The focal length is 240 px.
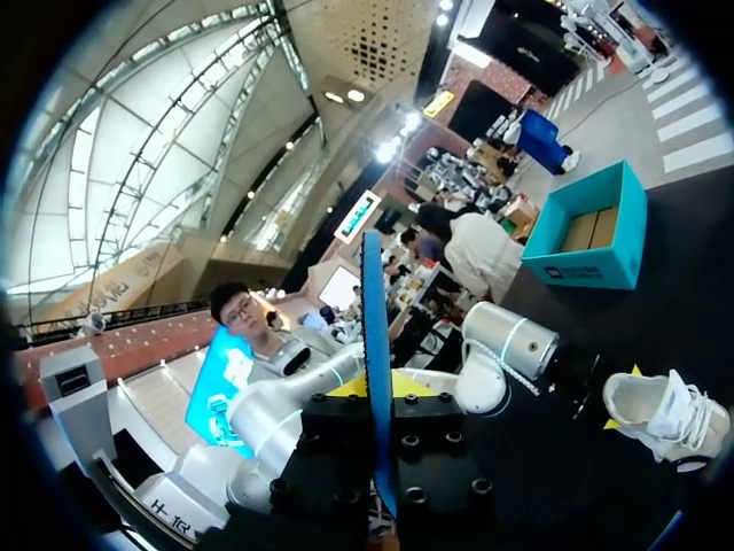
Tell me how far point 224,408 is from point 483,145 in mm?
5884

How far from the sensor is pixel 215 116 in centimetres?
275.5

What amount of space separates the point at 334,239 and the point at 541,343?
7077 mm

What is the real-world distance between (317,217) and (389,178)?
2.42m

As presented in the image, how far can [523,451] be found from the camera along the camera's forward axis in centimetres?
36.8

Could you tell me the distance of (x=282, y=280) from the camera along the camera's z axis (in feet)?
24.01

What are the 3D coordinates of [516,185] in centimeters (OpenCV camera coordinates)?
(248.5, -180.7, 375.3)

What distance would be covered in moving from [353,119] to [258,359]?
6.64 meters

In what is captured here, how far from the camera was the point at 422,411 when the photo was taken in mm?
76

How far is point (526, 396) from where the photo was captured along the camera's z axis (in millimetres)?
480

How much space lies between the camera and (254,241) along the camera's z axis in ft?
19.29

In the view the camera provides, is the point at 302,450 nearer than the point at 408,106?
Yes

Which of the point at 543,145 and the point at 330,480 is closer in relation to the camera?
the point at 330,480

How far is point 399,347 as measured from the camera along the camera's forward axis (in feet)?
4.66

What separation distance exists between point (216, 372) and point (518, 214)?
304.5 cm

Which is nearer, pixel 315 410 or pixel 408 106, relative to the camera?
pixel 315 410

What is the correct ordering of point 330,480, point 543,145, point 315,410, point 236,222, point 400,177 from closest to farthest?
1. point 330,480
2. point 315,410
3. point 543,145
4. point 236,222
5. point 400,177

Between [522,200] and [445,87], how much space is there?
15.883ft

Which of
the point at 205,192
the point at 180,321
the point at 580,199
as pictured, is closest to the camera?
the point at 580,199

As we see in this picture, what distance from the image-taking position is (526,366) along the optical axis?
1.108 feet

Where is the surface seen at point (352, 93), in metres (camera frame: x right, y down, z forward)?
(-0.832, -5.142, 5.076)

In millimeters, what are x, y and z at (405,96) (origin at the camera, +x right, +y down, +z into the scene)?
(592, -4947, 5050)

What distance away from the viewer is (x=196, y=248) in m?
4.09
